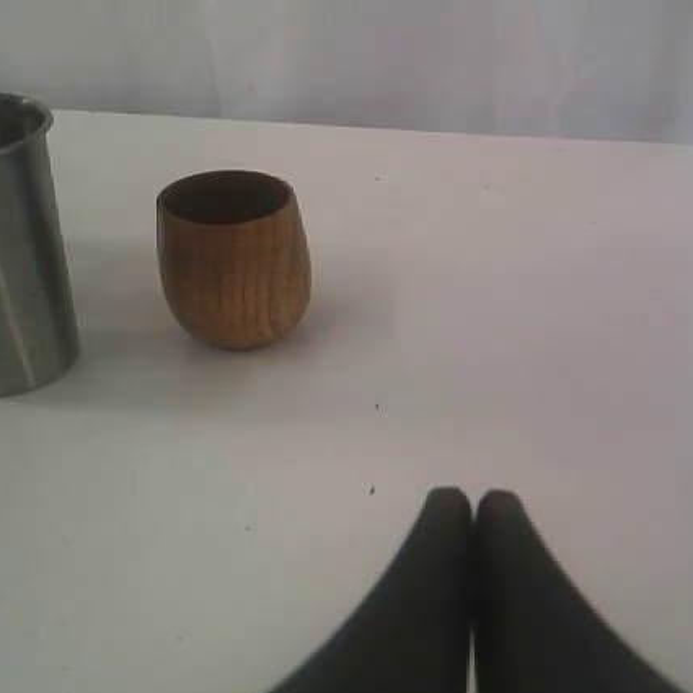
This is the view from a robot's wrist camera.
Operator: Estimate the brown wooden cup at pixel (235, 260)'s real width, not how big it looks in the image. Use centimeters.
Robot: 7.9 cm
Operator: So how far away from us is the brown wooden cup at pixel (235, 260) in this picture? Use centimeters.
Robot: 41.8 cm
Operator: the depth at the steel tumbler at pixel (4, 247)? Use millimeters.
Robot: 364 mm
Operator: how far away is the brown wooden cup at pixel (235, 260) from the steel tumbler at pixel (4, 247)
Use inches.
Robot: 4.1 in
